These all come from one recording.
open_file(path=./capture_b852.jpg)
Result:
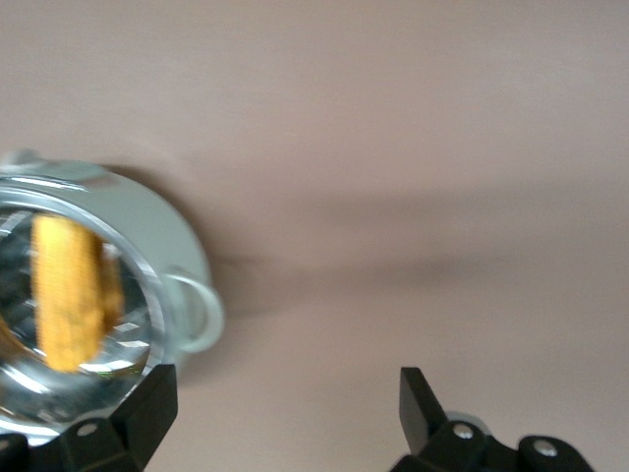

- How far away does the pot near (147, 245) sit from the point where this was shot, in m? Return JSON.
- {"estimate_m": 0.312}
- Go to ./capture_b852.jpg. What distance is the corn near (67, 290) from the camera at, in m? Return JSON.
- {"estimate_m": 0.340}
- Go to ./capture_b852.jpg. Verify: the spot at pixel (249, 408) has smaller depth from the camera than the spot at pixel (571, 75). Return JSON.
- {"estimate": false}
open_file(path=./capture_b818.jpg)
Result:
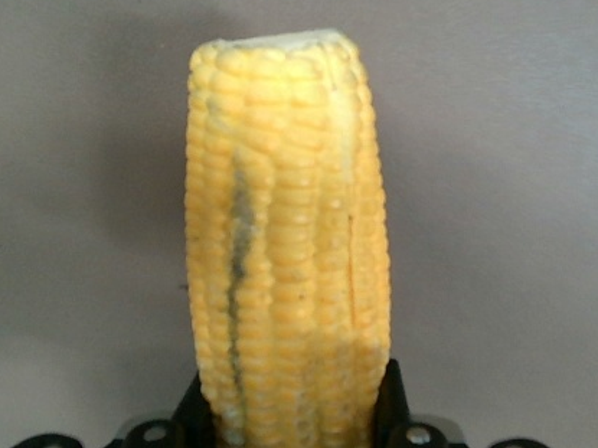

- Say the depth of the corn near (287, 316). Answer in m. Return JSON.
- {"estimate_m": 0.123}
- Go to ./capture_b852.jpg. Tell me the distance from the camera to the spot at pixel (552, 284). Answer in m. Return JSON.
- {"estimate_m": 0.448}
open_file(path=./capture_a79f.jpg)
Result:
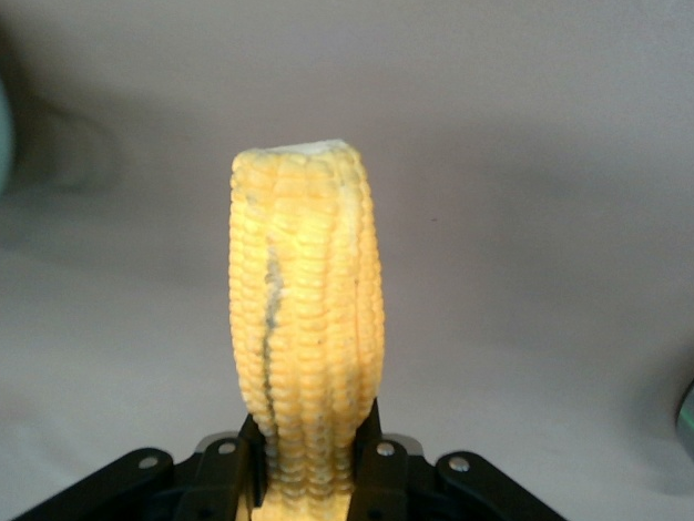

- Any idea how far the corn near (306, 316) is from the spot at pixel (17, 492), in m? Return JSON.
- {"estimate_m": 0.701}
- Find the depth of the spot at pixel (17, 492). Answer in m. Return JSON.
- {"estimate_m": 0.574}
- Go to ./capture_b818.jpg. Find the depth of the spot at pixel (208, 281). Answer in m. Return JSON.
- {"estimate_m": 0.123}
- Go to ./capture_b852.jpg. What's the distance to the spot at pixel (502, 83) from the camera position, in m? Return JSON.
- {"estimate_m": 0.392}
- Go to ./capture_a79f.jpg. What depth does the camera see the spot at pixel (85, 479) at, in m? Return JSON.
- {"estimate_m": 0.103}
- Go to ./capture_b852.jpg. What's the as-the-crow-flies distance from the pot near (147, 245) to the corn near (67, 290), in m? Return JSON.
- {"estimate_m": 0.099}
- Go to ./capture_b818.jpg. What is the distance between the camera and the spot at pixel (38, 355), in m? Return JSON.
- {"estimate_m": 0.174}
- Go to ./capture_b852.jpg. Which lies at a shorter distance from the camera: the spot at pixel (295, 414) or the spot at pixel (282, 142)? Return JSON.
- {"estimate": "spot at pixel (282, 142)"}
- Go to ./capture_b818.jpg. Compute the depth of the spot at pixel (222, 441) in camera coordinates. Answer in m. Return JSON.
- {"estimate_m": 0.137}
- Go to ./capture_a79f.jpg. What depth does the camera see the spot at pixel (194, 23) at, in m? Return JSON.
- {"estimate_m": 0.297}
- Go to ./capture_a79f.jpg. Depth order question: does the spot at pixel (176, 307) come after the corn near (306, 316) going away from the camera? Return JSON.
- {"estimate": true}
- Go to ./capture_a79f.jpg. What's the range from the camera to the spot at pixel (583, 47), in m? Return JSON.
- {"estimate_m": 0.291}
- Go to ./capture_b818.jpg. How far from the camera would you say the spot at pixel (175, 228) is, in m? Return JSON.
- {"estimate_m": 0.166}
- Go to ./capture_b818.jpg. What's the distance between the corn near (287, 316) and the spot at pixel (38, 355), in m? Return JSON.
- {"estimate_m": 0.092}
